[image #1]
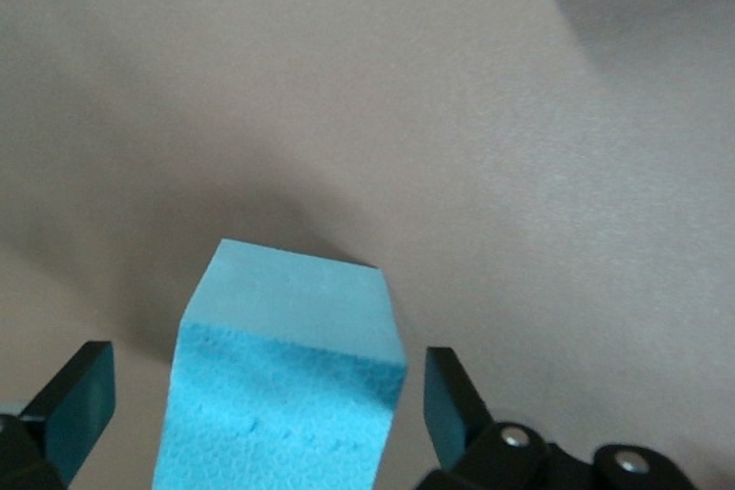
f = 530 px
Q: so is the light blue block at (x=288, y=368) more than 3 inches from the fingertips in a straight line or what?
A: No
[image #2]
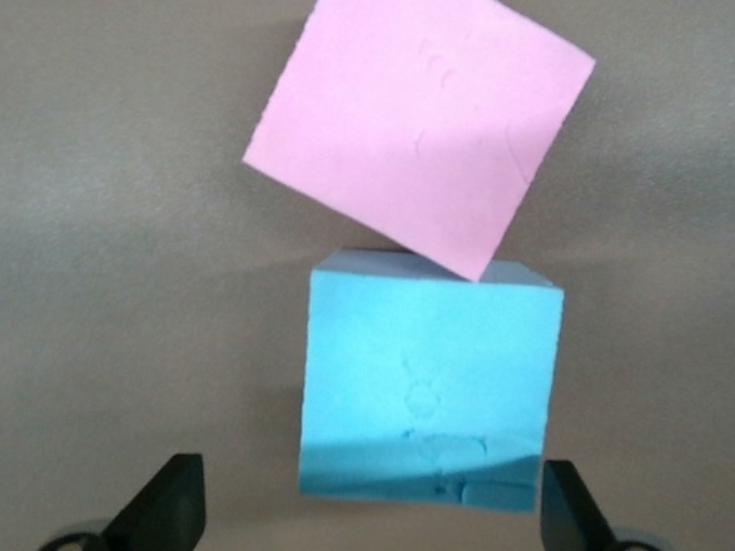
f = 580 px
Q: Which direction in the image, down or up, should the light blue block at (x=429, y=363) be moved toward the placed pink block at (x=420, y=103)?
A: Up
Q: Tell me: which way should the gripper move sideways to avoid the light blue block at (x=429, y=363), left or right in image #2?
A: Left
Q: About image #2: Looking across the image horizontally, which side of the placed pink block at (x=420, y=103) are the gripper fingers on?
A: Left
